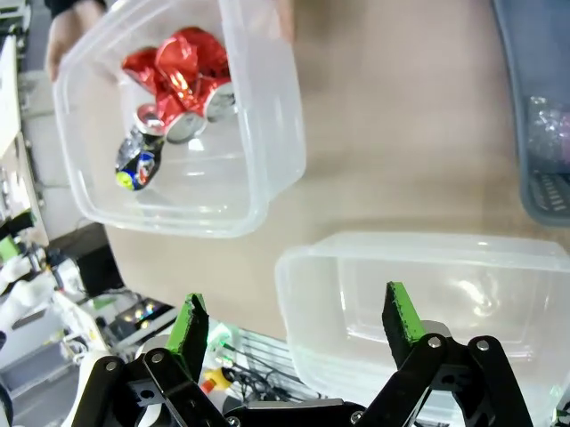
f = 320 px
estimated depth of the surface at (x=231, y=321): 59 centimeters.
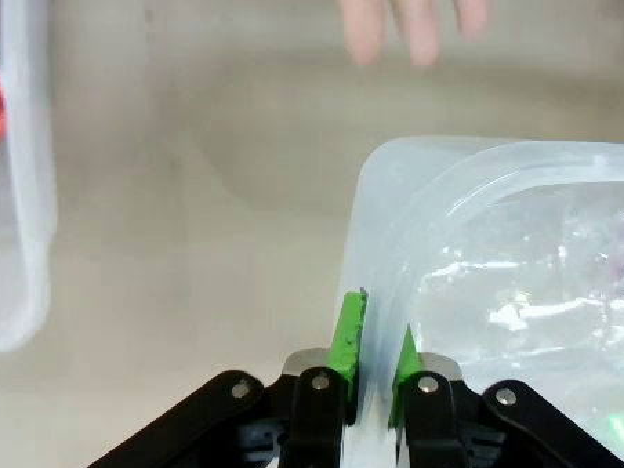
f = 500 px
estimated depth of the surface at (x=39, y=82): 27 centimeters.
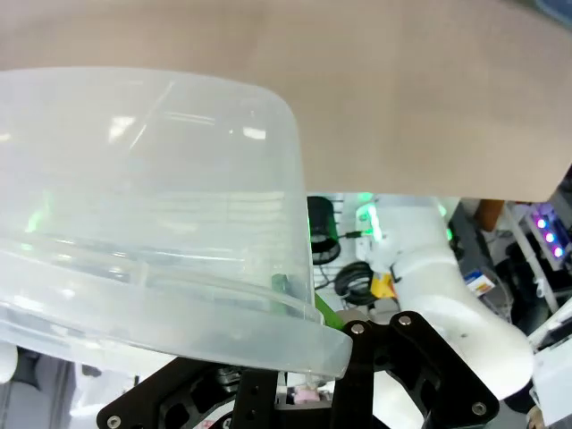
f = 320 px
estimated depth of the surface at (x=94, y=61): 25 centimeters.
